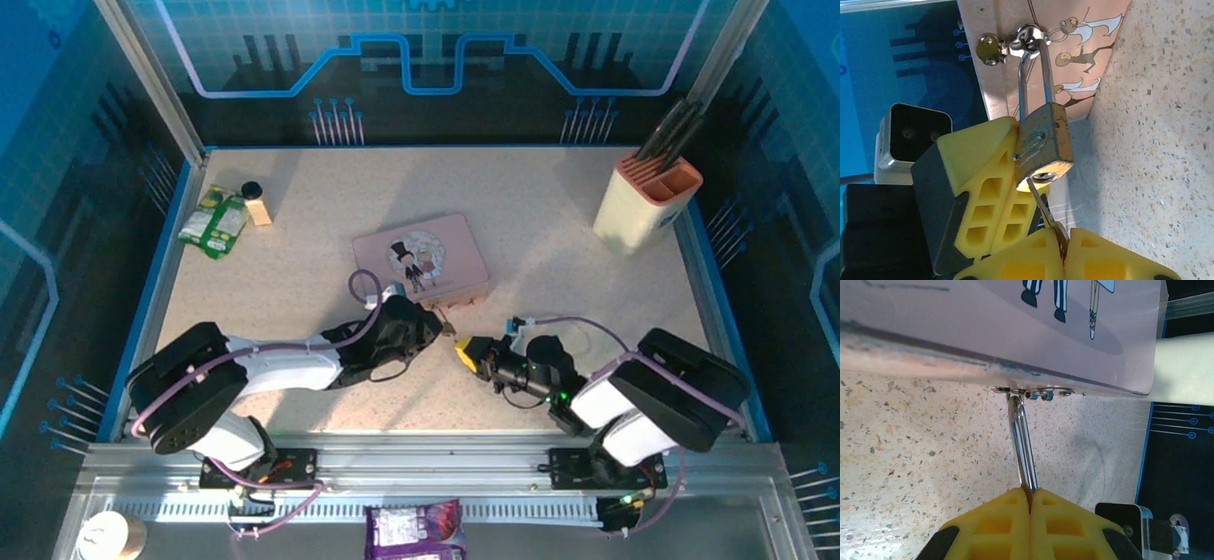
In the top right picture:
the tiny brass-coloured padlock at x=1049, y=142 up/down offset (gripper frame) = 26 millimeters up
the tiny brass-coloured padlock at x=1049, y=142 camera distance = 103 millimeters
